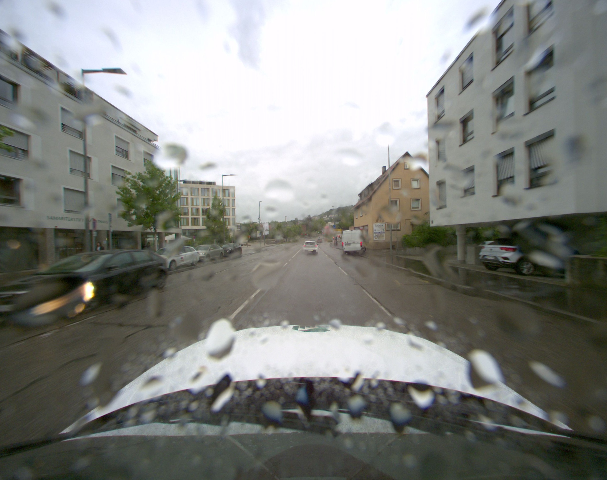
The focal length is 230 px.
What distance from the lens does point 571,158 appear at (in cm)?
715

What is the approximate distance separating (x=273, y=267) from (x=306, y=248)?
11.1m

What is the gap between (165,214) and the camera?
66.6ft

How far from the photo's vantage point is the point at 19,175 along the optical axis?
47.6 feet

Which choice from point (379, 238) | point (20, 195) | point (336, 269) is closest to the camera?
point (336, 269)

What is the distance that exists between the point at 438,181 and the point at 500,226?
16.9ft

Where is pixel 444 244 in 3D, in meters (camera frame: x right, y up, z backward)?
(14.17, -0.58, -23.56)

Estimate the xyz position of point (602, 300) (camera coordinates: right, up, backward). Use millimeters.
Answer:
(7404, -1534, -5713)

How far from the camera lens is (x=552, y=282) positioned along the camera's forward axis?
272 inches

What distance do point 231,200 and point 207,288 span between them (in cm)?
7646

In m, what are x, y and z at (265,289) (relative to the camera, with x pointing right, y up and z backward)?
(-1.31, -1.56, -7.04)

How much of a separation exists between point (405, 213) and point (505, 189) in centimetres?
2039

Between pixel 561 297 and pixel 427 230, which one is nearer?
pixel 561 297

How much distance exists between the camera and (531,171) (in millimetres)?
8683

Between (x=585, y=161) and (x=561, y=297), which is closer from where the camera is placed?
(x=561, y=297)

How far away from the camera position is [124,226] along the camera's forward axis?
22.7 metres

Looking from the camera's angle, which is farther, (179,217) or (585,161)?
(179,217)

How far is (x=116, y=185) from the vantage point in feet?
63.4

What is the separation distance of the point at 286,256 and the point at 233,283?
12098 millimetres

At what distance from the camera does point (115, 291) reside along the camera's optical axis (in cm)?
621

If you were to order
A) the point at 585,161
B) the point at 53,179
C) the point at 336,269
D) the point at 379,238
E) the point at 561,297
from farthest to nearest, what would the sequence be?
the point at 379,238 > the point at 53,179 > the point at 336,269 > the point at 585,161 > the point at 561,297

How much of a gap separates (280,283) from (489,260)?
9.05 meters

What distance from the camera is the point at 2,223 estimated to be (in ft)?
45.0
